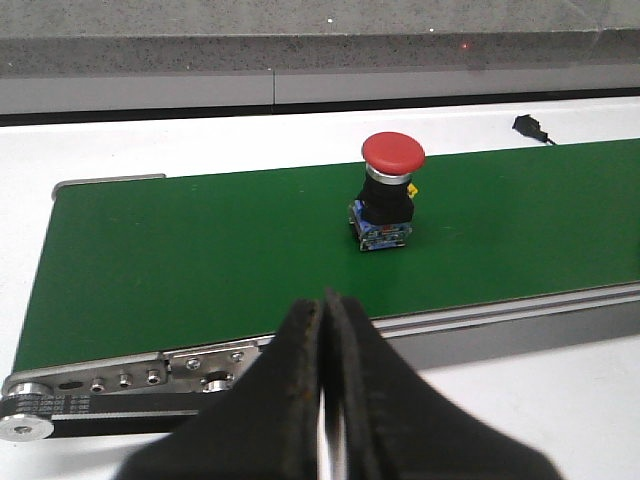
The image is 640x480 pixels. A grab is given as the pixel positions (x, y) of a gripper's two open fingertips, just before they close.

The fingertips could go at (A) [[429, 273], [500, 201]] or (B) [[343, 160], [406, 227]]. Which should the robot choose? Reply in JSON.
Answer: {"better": "B", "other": "misses"}

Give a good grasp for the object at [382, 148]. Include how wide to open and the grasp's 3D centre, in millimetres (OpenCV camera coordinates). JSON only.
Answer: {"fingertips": [[351, 166], [430, 200]], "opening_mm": 55, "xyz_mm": [43, -22, 306]}

